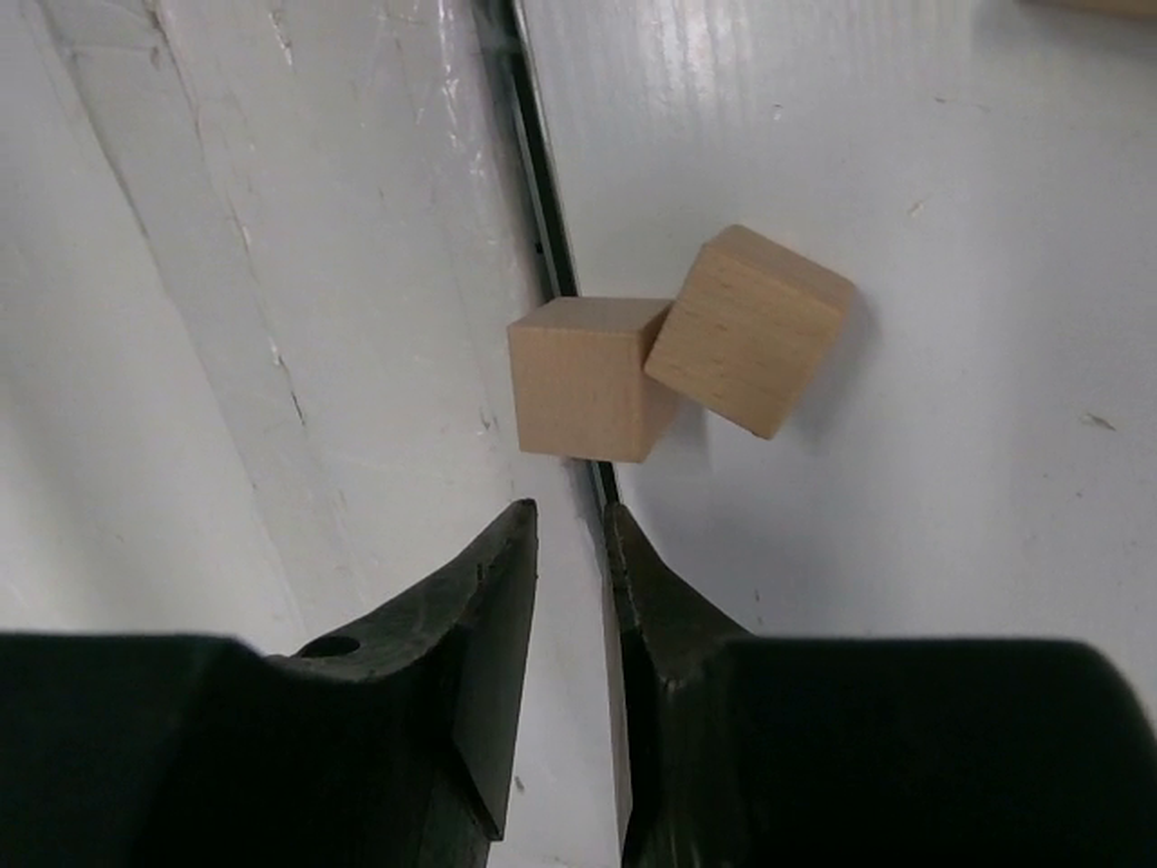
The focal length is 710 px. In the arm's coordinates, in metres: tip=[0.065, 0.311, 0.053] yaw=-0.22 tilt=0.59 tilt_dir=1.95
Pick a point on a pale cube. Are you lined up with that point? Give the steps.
Pale cube: at (579, 377)
Spot straight below the gripper: (629, 445)
Error right in the picture ≈ -0.002 m
Error up in the picture ≈ 0.027 m
Picture right, in the arm's axes = (cos(yaw), sin(yaw)) = (cos(-0.22), sin(-0.22)) = (0.976, -0.218)
Picture up, in the arm's axes = (-sin(yaw), cos(yaw)) = (0.218, 0.976)
Move = error right × picture right + error up × picture up = -0.002 × (0.976, -0.218) + 0.027 × (0.218, 0.976) = (0.004, 0.027) m
New position = tip + move = (0.065, 0.311) + (0.004, 0.027) = (0.069, 0.338) m
Length of the move = √(0.004² + 0.027²) = 0.027 m
Lined up (within 0.02 m)? 0.027 ≥ 0.02, so no
